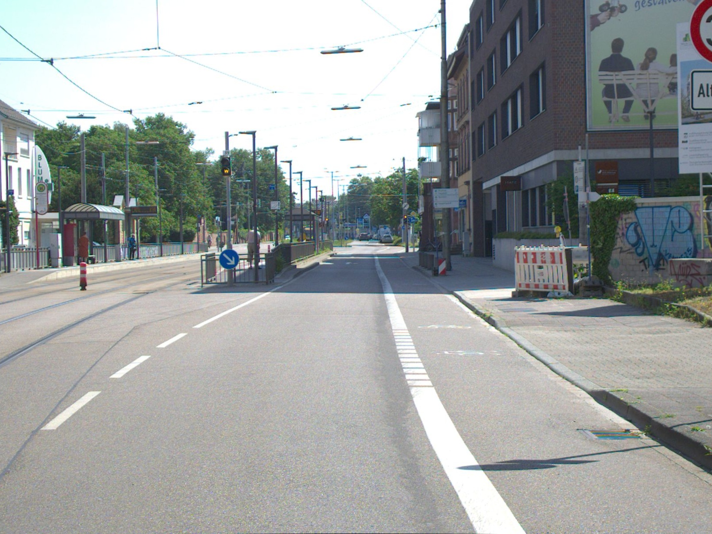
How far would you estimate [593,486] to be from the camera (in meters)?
9.64

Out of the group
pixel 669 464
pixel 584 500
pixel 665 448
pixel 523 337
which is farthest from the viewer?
pixel 523 337

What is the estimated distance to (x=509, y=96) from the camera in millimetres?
71557

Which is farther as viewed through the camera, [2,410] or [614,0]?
[614,0]

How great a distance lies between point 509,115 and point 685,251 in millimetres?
39402

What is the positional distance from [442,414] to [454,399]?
1251 millimetres

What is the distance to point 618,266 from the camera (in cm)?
3395

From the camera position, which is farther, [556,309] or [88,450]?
[556,309]

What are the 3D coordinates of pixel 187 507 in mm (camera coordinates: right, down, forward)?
(-973, 1382, 8814)

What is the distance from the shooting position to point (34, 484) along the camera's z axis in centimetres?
957

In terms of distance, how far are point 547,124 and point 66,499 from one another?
158 feet

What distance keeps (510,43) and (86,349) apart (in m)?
52.7

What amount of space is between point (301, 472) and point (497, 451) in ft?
5.91

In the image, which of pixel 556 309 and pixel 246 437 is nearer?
pixel 246 437

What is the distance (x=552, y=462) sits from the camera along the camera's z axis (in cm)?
1072

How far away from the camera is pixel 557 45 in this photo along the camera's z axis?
52.4m

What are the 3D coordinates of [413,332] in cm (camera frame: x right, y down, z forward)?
(91, 103, 2410)

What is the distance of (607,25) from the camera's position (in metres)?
49.9

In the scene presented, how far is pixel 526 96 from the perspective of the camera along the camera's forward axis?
215 ft

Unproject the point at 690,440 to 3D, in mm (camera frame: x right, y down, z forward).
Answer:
(2531, 1306, 11547)

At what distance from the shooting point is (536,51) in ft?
194

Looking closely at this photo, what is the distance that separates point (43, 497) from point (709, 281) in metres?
22.6

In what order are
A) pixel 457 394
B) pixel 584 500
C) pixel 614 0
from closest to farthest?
1. pixel 584 500
2. pixel 457 394
3. pixel 614 0
